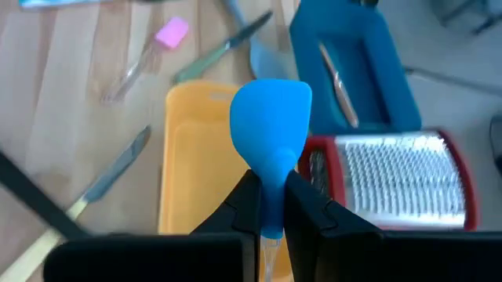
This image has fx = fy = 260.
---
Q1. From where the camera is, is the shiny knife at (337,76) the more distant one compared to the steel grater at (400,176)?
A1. yes

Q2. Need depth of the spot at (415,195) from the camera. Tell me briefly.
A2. Approximately 31.0 cm.

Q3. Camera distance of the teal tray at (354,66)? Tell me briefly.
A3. Roughly 51.1 cm.

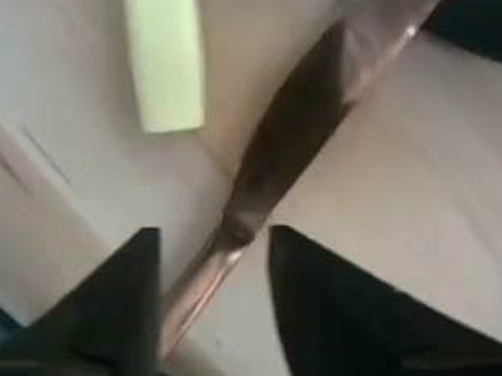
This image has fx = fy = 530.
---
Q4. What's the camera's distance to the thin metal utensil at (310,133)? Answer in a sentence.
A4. It's 14.7 cm away.

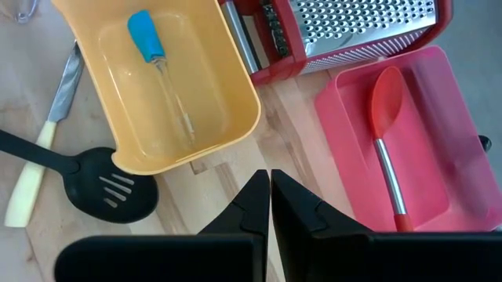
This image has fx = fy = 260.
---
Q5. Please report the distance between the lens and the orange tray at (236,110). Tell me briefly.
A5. 29.7 cm from the camera.

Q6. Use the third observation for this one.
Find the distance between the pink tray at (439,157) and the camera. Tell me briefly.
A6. About 39.2 cm from the camera.

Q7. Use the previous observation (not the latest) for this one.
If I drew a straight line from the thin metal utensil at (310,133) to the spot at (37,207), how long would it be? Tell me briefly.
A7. Just about 8.7 cm.

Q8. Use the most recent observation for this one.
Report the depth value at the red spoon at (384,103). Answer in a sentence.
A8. The camera is 36.6 cm from the red spoon at (384,103).

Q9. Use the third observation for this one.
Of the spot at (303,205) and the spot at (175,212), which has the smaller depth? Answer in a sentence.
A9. Pretty sure it's the spot at (303,205).

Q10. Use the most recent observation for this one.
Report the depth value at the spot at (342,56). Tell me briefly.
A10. About 30.1 cm from the camera.

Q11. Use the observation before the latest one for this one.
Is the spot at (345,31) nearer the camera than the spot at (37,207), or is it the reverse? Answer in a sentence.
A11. It's the spot at (345,31).

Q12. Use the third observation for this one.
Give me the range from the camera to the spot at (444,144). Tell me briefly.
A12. Close to 38.4 cm.

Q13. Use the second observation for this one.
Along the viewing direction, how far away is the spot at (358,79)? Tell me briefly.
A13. 13.8 cm.

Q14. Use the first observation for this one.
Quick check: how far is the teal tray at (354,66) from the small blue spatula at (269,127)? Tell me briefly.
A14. Approximately 48.6 cm.

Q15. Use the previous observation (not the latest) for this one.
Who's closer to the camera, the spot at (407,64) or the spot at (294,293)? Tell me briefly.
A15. the spot at (294,293)

